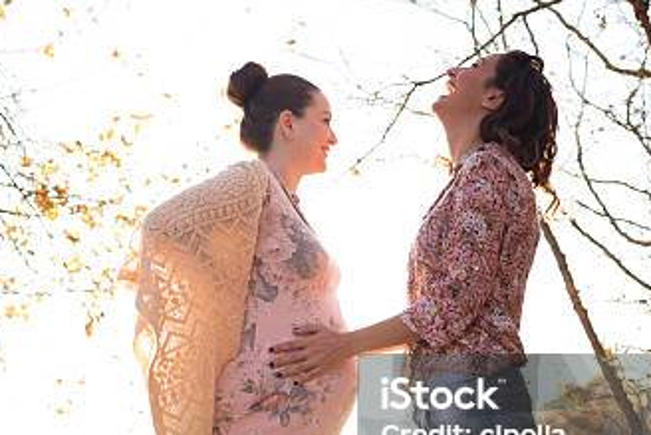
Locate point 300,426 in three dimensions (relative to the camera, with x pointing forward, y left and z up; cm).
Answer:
(267, 6, -53)

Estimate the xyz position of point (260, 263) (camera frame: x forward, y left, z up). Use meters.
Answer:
(2.80, 0.17, -0.12)

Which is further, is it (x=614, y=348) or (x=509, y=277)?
(x=614, y=348)

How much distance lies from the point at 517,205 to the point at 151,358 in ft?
3.35

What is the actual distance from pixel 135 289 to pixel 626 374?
1.68 meters

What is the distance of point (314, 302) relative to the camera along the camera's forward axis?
280cm

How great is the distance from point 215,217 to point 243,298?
223 millimetres

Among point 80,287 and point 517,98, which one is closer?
point 517,98

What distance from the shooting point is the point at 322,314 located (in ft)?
9.16

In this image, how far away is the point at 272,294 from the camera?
2766 millimetres

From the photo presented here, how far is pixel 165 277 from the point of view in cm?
277

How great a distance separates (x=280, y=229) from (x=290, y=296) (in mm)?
185

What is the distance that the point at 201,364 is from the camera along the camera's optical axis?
2700mm

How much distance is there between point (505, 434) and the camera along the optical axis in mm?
2336

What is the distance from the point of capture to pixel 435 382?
2.40m

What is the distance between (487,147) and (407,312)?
0.43 metres

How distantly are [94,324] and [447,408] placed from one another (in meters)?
2.57

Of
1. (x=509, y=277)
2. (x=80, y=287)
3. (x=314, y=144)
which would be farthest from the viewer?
(x=80, y=287)

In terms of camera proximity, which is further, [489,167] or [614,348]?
[614,348]

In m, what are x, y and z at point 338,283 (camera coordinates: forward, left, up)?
(2.91, -0.03, -0.18)

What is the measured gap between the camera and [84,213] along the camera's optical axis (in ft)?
14.6

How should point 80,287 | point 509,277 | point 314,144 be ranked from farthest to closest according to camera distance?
1. point 80,287
2. point 314,144
3. point 509,277

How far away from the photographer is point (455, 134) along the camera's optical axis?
2.73m
